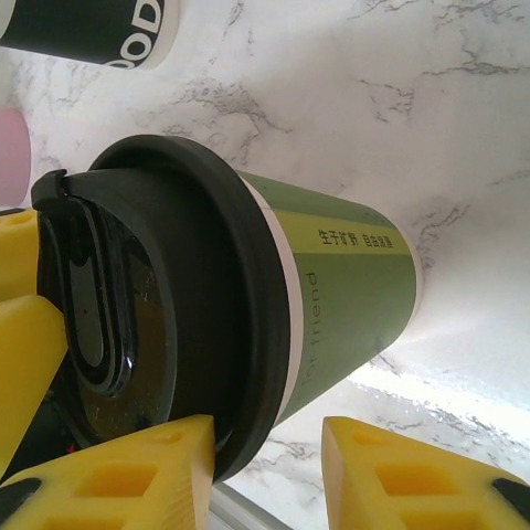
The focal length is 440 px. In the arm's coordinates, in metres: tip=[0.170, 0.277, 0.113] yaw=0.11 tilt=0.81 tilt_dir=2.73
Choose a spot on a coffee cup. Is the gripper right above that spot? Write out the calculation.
Coffee cup: at (343, 277)
Where the gripper would land: (268, 436)
Offset right in the picture ~ -0.001 m
Offset up in the picture ~ 0.032 m
Picture right, in the arm's axes = (cos(yaw), sin(yaw)) = (cos(0.11), sin(0.11)) = (0.994, 0.110)
Picture up, in the arm's axes = (-sin(yaw), cos(yaw)) = (-0.110, 0.994)
Move = offset right * picture right + offset up * picture up = -0.001 * (0.994, 0.110) + 0.032 * (-0.110, 0.994) = (-0.005, 0.032) m
Target = tip + move = (0.170, 0.277) + (-0.005, 0.032) = (0.165, 0.309) m
Length of the move = sqrt((-0.005)**2 + 0.032**2) = 0.032 m
Lined up (within 0.02 m)? 0.032 >= 0.02, so no
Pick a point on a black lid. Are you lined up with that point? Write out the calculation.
Black lid: at (179, 310)
Where the gripper would land: (268, 436)
Offset right in the picture ~ -0.006 m
Offset up in the picture ~ 0.029 m
Picture right, in the arm's axes = (cos(yaw), sin(yaw)) = (cos(0.11), sin(0.11)) = (0.994, 0.110)
Picture up, in the arm's axes = (-sin(yaw), cos(yaw)) = (-0.110, 0.994)
Move = offset right * picture right + offset up * picture up = -0.006 * (0.994, 0.110) + 0.029 * (-0.110, 0.994) = (-0.009, 0.028) m
Target = tip + move = (0.170, 0.277) + (-0.009, 0.028) = (0.161, 0.305) m
Length of the move = sqrt((-0.009)**2 + 0.028**2) = 0.029 m
Lined up (within 0.02 m)? 0.029 >= 0.02, so no
